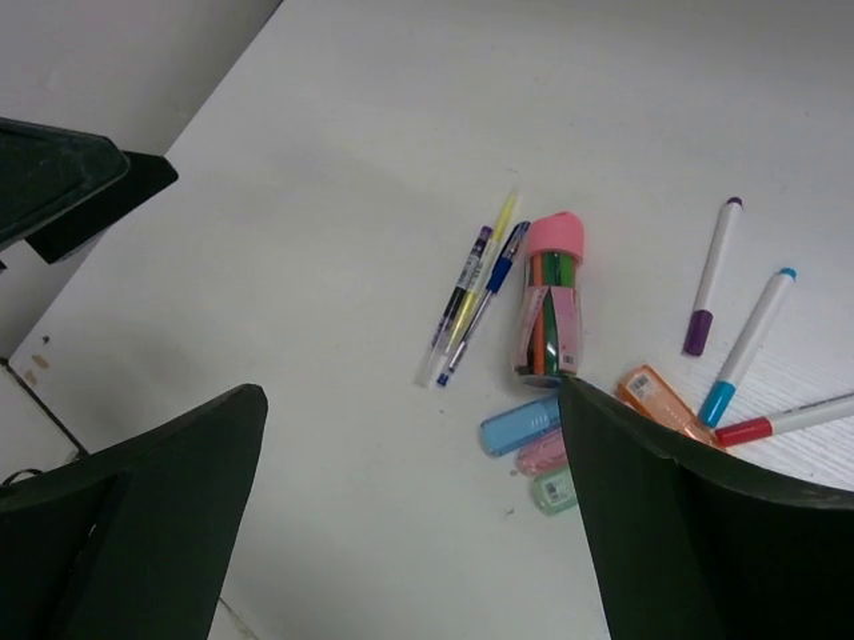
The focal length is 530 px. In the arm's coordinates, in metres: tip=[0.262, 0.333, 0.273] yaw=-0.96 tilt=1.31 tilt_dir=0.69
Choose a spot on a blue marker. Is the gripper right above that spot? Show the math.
Blue marker: pixel (771, 299)
Where the gripper would land: (533, 491)
Error right in the image ≈ 0.174 m
Error up in the image ≈ 0.115 m
Image right, in the arm's axes = (cos(yaw), sin(yaw)) = (cos(-0.96), sin(-0.96)) = (0.574, -0.819)
Image up, in the arm's axes = (-sin(yaw), cos(yaw)) = (0.819, 0.574)
Move = error right × image right + error up × image up = 0.174 × (0.574, -0.819) + 0.115 × (0.819, 0.574) = (0.194, -0.076) m
New position = tip + move = (0.262, 0.333) + (0.194, -0.076) = (0.456, 0.257) m
Distance to move = √(0.194² + (-0.076)²) = 0.208 m
Lined up (within 0.02 m)? 0.208 ≥ 0.02, so no
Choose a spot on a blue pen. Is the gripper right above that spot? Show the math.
Blue pen: pixel (511, 247)
Where the gripper would land: (533, 491)
Error right in the image ≈ 0.002 m
Error up in the image ≈ 0.186 m
Image right, in the arm's axes = (cos(yaw), sin(yaw)) = (cos(-0.96), sin(-0.96)) = (0.574, -0.819)
Image up, in the arm's axes = (-sin(yaw), cos(yaw)) = (0.819, 0.574)
Move = error right × image right + error up × image up = 0.002 × (0.574, -0.819) + 0.186 × (0.819, 0.574) = (0.153, 0.105) m
New position = tip + move = (0.262, 0.333) + (0.153, 0.105) = (0.415, 0.438) m
Distance to move = √(0.153² + 0.105²) = 0.186 m
Lined up (within 0.02 m)? 0.186 ≥ 0.02, so no
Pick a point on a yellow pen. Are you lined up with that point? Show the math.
Yellow pen: pixel (509, 210)
Where the gripper would land: (533, 491)
Error right in the image ≈ 0.003 m
Error up in the image ≈ 0.222 m
Image right, in the arm's axes = (cos(yaw), sin(yaw)) = (cos(-0.96), sin(-0.96)) = (0.574, -0.819)
Image up, in the arm's axes = (-sin(yaw), cos(yaw)) = (0.819, 0.574)
Move = error right × image right + error up × image up = 0.003 × (0.574, -0.819) + 0.222 × (0.819, 0.574) = (0.184, 0.125) m
New position = tip + move = (0.262, 0.333) + (0.184, 0.125) = (0.446, 0.458) m
Distance to move = √(0.184² + 0.125²) = 0.222 m
Lined up (within 0.02 m)? 0.222 ≥ 0.02, so no
